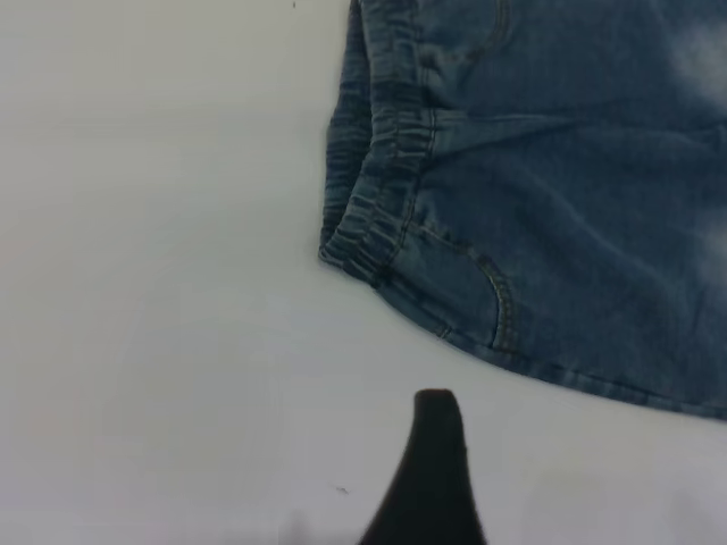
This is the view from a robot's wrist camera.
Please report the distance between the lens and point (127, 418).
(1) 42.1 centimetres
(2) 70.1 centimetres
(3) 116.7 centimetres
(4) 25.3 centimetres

(1)

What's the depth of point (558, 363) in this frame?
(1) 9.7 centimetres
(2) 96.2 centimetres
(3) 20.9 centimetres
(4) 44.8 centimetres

(4)

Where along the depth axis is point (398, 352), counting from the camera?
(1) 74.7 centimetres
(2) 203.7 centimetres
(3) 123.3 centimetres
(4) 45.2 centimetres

(4)

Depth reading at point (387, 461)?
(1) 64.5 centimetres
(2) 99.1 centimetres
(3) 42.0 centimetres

(3)

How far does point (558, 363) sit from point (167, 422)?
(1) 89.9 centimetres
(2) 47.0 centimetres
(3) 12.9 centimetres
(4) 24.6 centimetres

(4)

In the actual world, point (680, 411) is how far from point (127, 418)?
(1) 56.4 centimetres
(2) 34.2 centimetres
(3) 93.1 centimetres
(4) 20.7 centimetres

(2)

